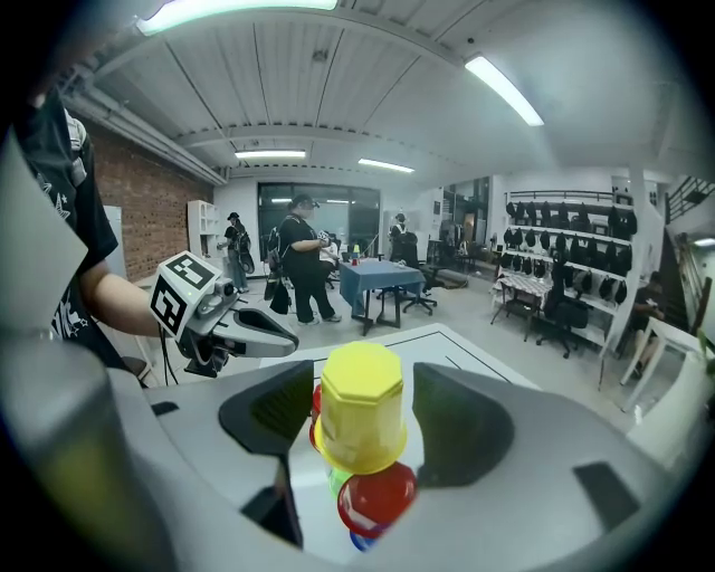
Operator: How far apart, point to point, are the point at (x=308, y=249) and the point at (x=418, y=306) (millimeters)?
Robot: approx. 1921 millimeters
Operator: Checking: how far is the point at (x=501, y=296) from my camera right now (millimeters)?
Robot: approx. 2461 millimeters
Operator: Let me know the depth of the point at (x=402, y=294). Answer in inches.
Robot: approx. 122.7 inches
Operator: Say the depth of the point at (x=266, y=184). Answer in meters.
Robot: approx. 3.815 meters
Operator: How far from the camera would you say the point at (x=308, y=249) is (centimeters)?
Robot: approx. 164.8 centimeters
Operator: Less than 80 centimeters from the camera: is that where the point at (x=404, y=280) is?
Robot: no
